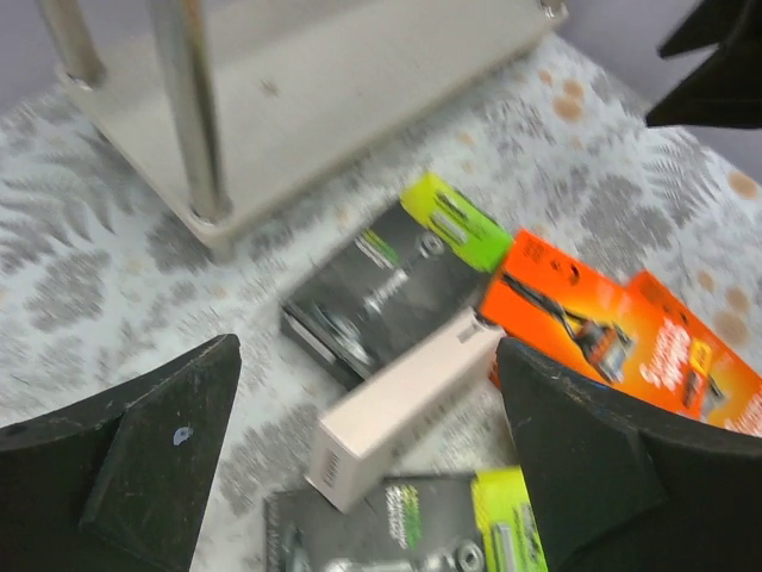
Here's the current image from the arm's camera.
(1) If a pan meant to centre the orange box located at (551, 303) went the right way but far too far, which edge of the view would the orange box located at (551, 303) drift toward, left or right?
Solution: left
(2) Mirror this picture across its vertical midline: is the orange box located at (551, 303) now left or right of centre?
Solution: left
